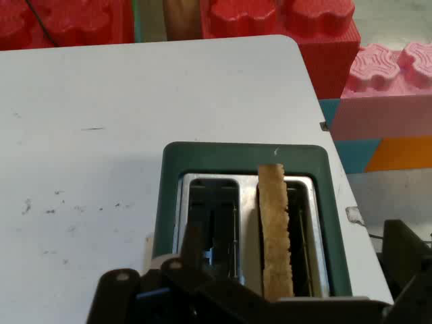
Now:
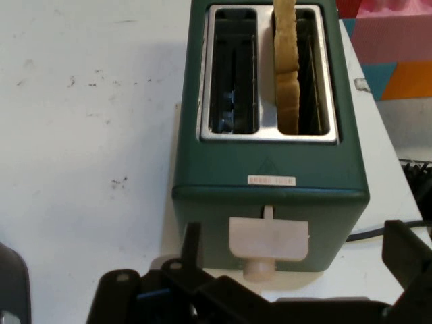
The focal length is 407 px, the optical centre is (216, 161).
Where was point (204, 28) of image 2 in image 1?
[177, 202]
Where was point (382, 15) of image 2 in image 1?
[366, 95]
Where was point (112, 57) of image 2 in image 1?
[76, 174]
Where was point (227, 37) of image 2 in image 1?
[204, 201]
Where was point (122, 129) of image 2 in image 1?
[81, 272]
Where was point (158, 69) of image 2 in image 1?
[127, 191]
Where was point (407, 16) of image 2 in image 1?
[392, 97]
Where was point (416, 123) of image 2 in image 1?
[401, 197]
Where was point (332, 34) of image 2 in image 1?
[328, 219]
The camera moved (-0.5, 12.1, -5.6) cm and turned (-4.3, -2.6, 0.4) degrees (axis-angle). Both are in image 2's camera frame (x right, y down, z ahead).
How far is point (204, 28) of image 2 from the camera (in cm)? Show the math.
In image 1: (177, 202)
Lens distortion: small
Corrected for the turn = (177, 202) rotated by (4.3, 2.6, -0.4) degrees = (196, 171)
Parallax in y = 171 - 28 = 143 px
Pixels from centre = 171 - 161 = 10 px
Depth = (focal length * move down - pixels from centre * move ahead) / parallax = (407 * 12.1 - 10 * (-5.6)) / 143 = (4924.7 - (-56)) / 143 = 4980.7 / 143 = 34.8 cm
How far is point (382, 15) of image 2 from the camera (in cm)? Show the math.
In image 1: (366, 95)
Lens distortion: small
Corrected for the turn = (366, 95) rotated by (4.3, 2.6, -0.4) degrees = (389, 61)
Parallax in y = 61 - 15 = 46 px
Pixels from centre = 61 - 161 = -100 px
Depth = (focal length * move down - pixels from centre * move ahead) / parallax = (407 * 12.1 - (-100) * (-5.6)) / 46 = (4924.7 - 560) / 46 = 4364.7 / 46 = 94.9 cm
